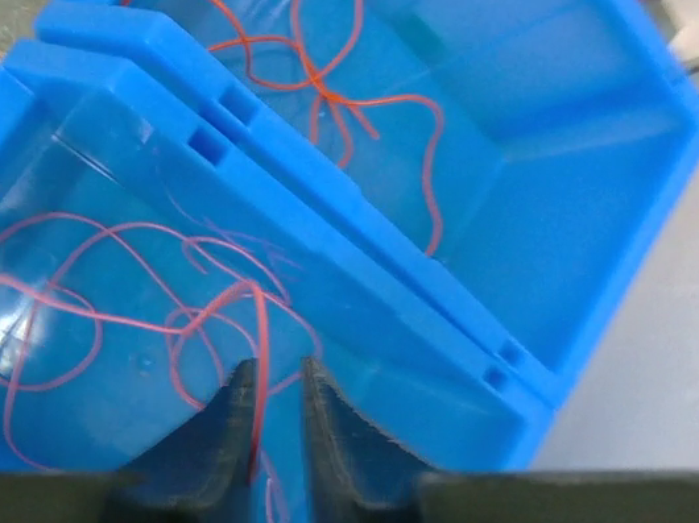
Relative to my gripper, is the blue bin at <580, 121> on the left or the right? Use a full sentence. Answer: Relative to the gripper, the blue bin at <580, 121> is on the right.
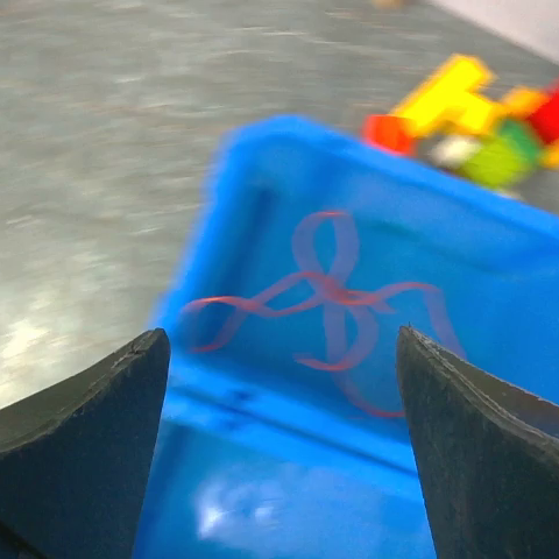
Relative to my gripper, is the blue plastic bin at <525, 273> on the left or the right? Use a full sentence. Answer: Relative to the gripper, the blue plastic bin at <525, 273> is on the right.
